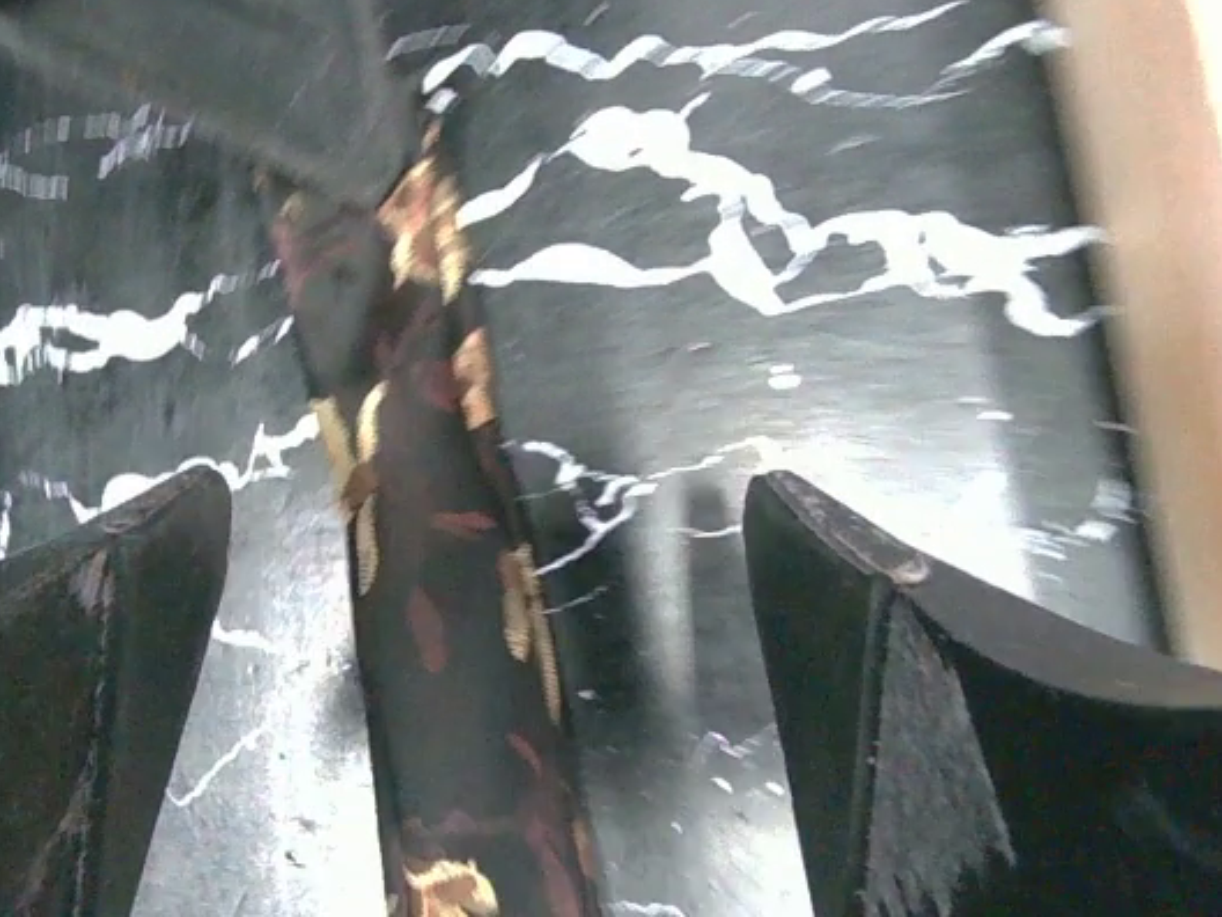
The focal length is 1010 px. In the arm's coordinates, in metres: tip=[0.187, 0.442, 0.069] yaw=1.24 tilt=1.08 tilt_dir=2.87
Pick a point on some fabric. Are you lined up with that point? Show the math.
Fabric: pixel (487, 846)
Where the gripper would land if it went straight down: (519, 510)
Error right in the image ≈ -0.006 m
Error up in the image ≈ -0.060 m
Image right, in the arm's axes = (cos(yaw), sin(yaw)) = (cos(1.24), sin(1.24)) = (0.325, 0.946)
Image up, in the arm's axes = (-sin(yaw), cos(yaw)) = (-0.946, 0.325)
Move = error right · image right + error up · image up = -0.006 · (0.325, 0.946) + (-0.060) · (-0.946, 0.325) = (0.055, -0.025) m
New position = tip + move = (0.187, 0.442) + (0.055, -0.025) = (0.242, 0.417) m
Length of the move = √(0.055² + (-0.025)²) = 0.060 m
Lined up (within 0.02 m)? 0.060 ≥ 0.02, so no
